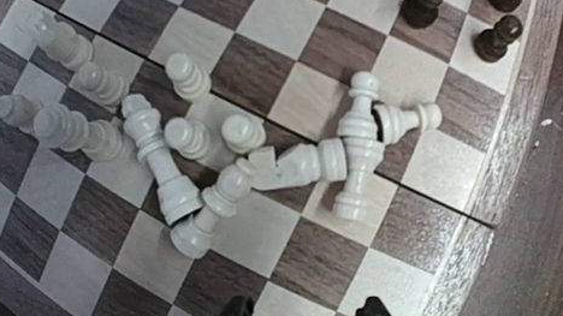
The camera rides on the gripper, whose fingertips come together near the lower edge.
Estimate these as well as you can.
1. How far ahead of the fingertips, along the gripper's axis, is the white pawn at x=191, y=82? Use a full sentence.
Along the gripper's pointing direction, the white pawn at x=191, y=82 lies ahead of the fingertips by 8.1 cm.
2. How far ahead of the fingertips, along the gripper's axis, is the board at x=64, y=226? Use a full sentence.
Along the gripper's pointing direction, the board at x=64, y=226 lies ahead of the fingertips by 5.5 cm.
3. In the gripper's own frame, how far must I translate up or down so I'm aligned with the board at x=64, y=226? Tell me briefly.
Go 2.7 cm down.
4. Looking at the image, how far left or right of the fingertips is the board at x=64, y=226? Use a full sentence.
Measured sideways from the fingers, the position of the board at x=64, y=226 is 10.8 cm left.
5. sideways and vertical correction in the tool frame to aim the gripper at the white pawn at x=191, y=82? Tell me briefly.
It's 4.5 cm left and 3.1 cm up.
